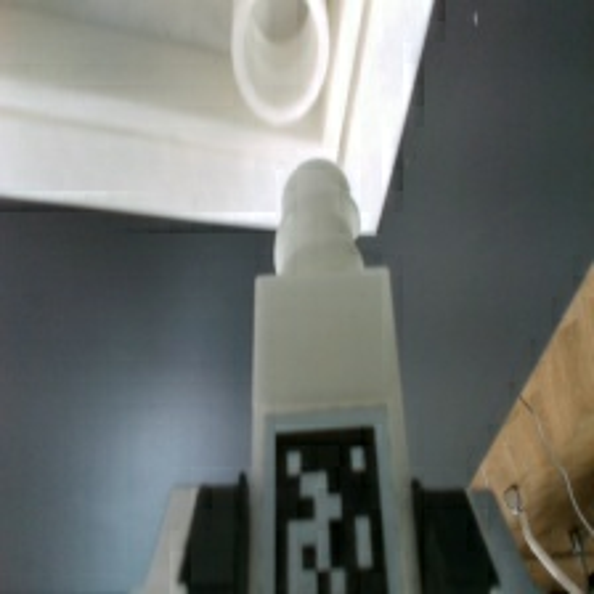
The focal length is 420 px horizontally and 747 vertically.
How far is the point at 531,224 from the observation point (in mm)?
231

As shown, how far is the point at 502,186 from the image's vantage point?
0.217 metres

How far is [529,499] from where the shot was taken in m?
2.234

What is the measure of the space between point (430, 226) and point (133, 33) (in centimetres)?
15.2

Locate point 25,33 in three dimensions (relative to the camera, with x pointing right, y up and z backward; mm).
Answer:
(-98, 52, -149)

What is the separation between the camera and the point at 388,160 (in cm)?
16.6

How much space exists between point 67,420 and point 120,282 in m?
0.088

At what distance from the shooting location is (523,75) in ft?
0.624

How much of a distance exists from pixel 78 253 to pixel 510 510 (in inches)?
98.17

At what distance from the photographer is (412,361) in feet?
0.902

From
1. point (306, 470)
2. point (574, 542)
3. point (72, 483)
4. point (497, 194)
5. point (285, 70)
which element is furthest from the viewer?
point (574, 542)

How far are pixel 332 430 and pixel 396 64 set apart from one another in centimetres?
9.7

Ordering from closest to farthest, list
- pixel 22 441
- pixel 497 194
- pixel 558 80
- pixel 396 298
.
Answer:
pixel 558 80
pixel 497 194
pixel 396 298
pixel 22 441

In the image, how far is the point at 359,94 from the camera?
152 millimetres

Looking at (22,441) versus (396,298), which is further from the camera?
(22,441)

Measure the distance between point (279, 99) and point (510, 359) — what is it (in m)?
0.212

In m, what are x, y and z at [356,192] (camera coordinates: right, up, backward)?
(0.023, 0.023, -0.172)

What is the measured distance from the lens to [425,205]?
0.218 meters

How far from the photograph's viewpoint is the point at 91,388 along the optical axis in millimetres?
257

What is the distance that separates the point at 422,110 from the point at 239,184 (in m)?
0.088

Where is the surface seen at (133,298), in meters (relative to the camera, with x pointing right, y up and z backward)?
(-0.091, -0.002, -0.228)

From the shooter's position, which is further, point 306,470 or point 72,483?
point 72,483
